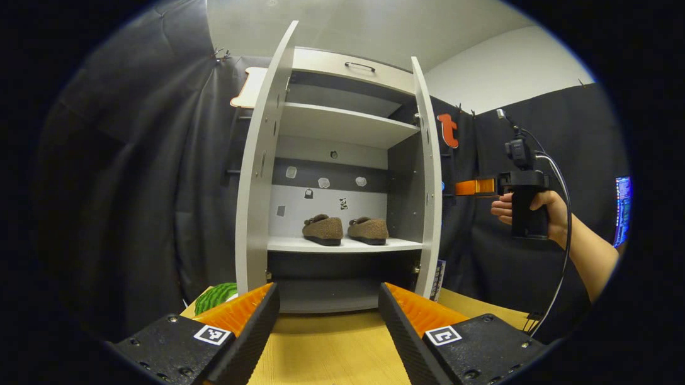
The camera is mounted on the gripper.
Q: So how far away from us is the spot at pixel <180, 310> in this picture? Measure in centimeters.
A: Roughly 45 cm from the viewpoint.
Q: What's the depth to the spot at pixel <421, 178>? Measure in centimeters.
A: 63 cm, roughly.
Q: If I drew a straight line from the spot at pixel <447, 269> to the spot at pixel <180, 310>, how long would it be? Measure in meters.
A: My estimate is 1.25 m.
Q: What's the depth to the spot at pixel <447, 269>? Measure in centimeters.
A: Its depth is about 87 cm.
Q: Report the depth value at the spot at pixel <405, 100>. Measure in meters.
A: Roughly 0.71 m.
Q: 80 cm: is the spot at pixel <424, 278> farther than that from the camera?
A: No
